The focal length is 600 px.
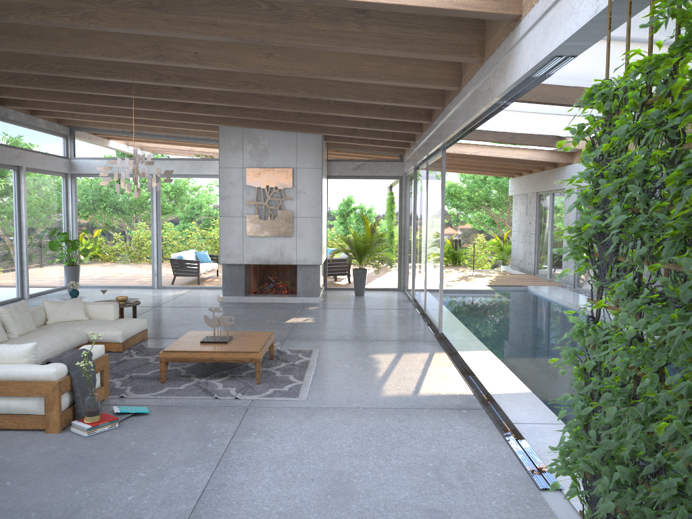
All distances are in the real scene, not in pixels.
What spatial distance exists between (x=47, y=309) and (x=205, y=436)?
14.1ft

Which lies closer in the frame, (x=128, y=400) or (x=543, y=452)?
(x=543, y=452)

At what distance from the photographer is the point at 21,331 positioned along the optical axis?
7002mm

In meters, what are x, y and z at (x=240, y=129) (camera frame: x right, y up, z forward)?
(-2.08, 2.56, 11.78)

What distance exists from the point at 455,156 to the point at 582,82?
8.59 m

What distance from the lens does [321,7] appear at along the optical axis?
5277 mm

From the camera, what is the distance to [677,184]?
80.8 inches

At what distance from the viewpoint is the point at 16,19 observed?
532 centimetres

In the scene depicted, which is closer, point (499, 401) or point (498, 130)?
point (499, 401)

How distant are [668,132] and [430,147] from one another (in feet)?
23.5

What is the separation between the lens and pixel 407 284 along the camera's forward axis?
13239mm

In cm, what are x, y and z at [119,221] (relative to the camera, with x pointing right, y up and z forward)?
(-533, 88, 1409)

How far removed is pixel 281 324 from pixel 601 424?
24.1ft

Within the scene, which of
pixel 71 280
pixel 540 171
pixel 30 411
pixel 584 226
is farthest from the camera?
pixel 540 171

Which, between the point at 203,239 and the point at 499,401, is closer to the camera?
the point at 499,401

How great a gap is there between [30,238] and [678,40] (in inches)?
509

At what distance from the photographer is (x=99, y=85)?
8835mm

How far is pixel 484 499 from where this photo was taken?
3719 millimetres

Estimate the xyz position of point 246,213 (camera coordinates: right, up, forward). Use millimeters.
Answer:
(-1967, 906, 11907)

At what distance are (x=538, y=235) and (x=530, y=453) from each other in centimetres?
1417

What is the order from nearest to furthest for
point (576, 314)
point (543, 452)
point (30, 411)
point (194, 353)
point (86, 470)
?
point (86, 470) → point (543, 452) → point (30, 411) → point (194, 353) → point (576, 314)

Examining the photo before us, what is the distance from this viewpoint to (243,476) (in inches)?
158

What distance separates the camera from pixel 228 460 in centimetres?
428
